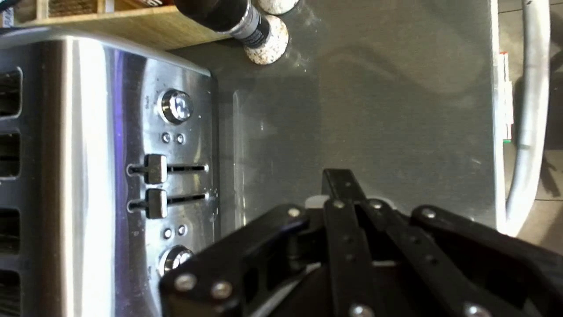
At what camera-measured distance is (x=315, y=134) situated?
0.388m

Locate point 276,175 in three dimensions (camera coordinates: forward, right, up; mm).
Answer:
(407, -7, -21)

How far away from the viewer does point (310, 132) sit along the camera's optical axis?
390mm

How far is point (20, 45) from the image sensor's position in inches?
11.46

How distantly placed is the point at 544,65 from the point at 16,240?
0.575 meters

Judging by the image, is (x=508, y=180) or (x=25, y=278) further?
(x=508, y=180)

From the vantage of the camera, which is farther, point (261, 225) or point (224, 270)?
point (261, 225)

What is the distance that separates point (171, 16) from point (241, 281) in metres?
0.366

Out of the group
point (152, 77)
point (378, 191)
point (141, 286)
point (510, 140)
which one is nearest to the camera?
point (141, 286)

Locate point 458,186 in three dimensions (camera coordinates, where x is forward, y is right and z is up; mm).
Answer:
(326, 179, -29)

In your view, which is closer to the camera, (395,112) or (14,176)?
(14,176)

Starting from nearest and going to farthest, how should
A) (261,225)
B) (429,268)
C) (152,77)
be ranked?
1. (429,268)
2. (261,225)
3. (152,77)

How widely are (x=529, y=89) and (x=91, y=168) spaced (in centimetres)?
46.7

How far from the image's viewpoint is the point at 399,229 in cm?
10.4

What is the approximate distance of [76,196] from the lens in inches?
10.65

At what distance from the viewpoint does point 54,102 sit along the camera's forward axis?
0.275 m

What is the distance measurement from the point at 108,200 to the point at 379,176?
272 millimetres

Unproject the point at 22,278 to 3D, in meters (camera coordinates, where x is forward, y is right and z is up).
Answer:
(0.268, -0.215, -0.099)

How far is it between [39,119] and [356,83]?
1.021 feet

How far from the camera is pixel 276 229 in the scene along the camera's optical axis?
4.32 inches

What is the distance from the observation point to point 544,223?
1.055 m

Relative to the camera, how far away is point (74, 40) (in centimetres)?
28.3

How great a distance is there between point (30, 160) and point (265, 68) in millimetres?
267
